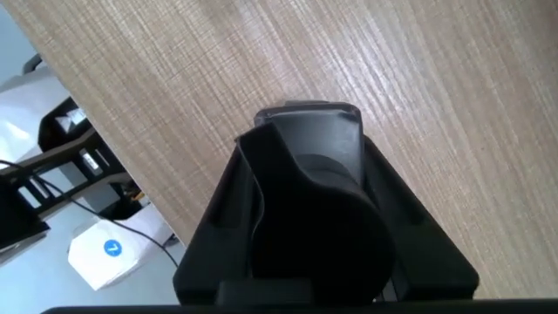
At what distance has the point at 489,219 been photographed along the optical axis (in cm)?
19.0

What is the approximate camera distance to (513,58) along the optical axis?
17.3 centimetres

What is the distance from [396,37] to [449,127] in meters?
0.066

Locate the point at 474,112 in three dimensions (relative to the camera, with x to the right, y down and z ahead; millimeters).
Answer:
(122, -29, 179)

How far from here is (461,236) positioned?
0.629 ft

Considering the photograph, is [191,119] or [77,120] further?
[77,120]

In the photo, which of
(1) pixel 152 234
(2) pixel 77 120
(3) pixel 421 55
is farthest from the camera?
(1) pixel 152 234

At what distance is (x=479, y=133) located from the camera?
181 mm

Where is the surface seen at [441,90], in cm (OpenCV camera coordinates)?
(10.0, -4.2, 17.7)

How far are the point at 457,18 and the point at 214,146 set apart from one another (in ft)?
0.550

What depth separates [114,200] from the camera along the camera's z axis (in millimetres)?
765

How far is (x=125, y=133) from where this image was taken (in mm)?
186

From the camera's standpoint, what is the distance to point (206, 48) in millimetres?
176

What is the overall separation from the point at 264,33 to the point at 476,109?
14.0 centimetres

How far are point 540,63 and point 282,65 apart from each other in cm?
15.7

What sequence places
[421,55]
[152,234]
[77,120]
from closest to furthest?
[421,55] < [77,120] < [152,234]

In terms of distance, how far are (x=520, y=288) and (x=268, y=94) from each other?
21.6 centimetres

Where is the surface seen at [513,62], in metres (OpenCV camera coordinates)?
(0.142, -0.058, 0.174)

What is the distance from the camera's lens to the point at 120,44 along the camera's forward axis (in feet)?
0.581

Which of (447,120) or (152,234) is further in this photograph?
(152,234)

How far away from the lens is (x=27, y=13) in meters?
0.176

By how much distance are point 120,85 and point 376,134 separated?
166mm
